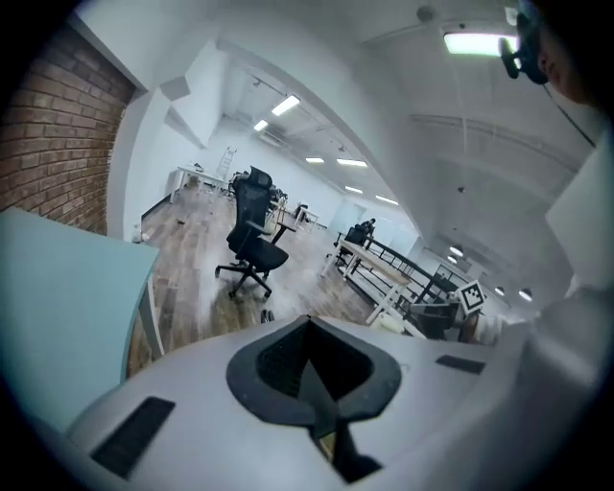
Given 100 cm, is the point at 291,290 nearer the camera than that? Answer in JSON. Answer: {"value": false}
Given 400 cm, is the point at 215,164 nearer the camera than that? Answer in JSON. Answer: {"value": false}
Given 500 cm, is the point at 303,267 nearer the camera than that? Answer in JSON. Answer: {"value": true}
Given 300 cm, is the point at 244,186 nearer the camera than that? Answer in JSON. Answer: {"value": true}
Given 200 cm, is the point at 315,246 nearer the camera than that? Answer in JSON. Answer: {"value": false}
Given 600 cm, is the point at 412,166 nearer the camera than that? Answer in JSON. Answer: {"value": true}
